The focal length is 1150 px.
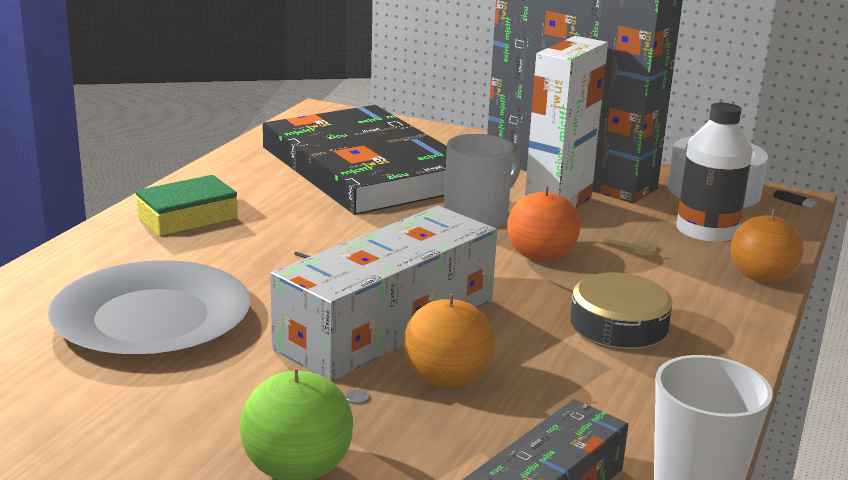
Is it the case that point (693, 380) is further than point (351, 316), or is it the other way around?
point (351, 316)

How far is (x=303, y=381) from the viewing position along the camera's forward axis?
77.7cm

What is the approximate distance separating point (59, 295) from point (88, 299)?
0.080 ft

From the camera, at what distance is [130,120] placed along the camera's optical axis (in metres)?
3.37

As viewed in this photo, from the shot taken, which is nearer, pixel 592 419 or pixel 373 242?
pixel 592 419

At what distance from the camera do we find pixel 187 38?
365.6 centimetres

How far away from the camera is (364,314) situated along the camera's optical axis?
35.97 inches

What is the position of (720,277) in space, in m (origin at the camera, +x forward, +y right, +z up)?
(1.105, 0.285, -0.036)

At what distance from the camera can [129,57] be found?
3.65 m

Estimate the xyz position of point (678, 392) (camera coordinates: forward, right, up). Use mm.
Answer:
(767, 170, -102)

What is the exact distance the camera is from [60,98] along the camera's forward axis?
2096 mm

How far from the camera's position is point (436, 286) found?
0.97 m

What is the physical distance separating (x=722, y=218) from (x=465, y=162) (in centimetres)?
26.8

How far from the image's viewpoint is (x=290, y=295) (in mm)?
912

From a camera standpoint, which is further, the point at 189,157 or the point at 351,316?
the point at 189,157

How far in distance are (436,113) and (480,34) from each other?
14.4cm

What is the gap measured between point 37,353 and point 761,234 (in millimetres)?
648
